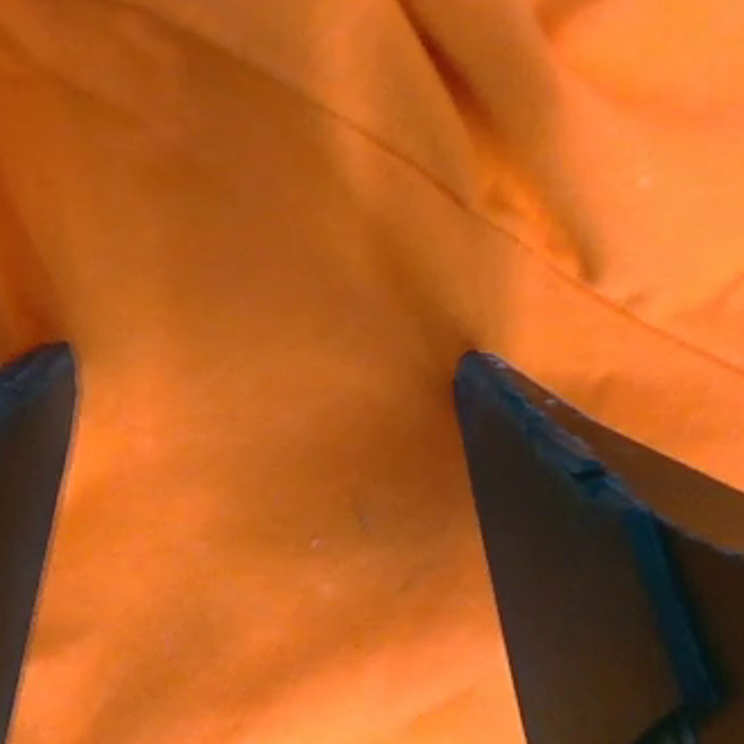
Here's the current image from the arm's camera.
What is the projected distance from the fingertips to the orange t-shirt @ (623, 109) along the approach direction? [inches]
about 0.7 inches
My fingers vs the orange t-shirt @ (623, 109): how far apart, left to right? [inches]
2.1 inches to the right
